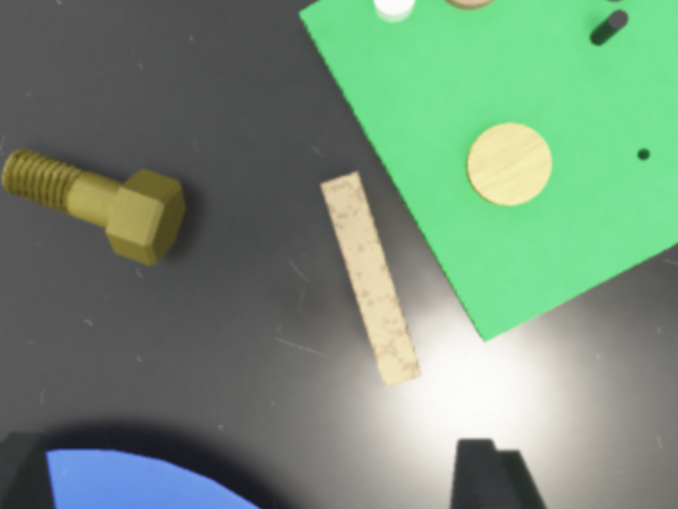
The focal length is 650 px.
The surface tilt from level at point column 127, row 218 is 0 degrees.
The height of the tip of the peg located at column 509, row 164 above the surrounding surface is 0.3 inches.
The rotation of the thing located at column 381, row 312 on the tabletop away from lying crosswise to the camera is 72 degrees.
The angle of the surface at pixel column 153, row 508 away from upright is 66 degrees.
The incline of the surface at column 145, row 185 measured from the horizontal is 59 degrees.
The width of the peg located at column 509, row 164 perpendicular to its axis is 1.2 inches.
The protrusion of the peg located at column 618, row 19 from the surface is 0.8 inches.
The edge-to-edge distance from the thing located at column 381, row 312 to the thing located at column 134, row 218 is 2.2 inches.
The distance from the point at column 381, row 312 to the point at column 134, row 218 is 3.9 inches.
